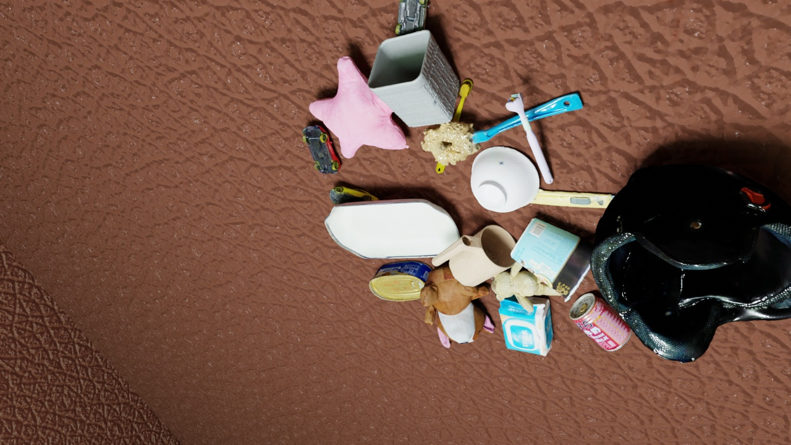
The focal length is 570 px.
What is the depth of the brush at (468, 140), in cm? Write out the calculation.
Edge pixels: (424, 150), (581, 100)
Real span parallel to the image plane ~ 25.2 cm
Span in pixels = sqrt((581 - 424)**2 + (150 - 100)**2) = 165 px
Distance from the camera = focal length * real span / span in pixels = 570 * 25.2 / 165 = 87.1 cm
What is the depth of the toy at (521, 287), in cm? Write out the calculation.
Edge pixels: (513, 263), (558, 296)
Real span parallel to the image plane ~ 10.2 cm
Span in pixels = sqrt((558 - 513)**2 + (296 - 263)**2) = 56 px
Distance from the camera = focal length * real span / span in pixels = 570 * 10.2 / 56 = 103.8 cm
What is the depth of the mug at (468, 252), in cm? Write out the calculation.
Edge pixels: (436, 266), (503, 228)
Real span parallel to the image plane ~ 14.1 cm
Span in pixels = sqrt((503 - 436)**2 + (266 - 228)**2) = 77 px
Distance from the camera = focal length * real span / span in pixels = 570 * 14.1 / 77 = 104.4 cm
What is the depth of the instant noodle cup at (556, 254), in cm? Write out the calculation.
Edge pixels: (522, 233), (585, 275)
Real span parallel to the image plane ~ 12.9 cm
Span in pixels = sqrt((585 - 522)**2 + (275 - 233)**2) = 76 px
Distance from the camera = focal length * real span / span in pixels = 570 * 12.9 / 76 = 96.8 cm
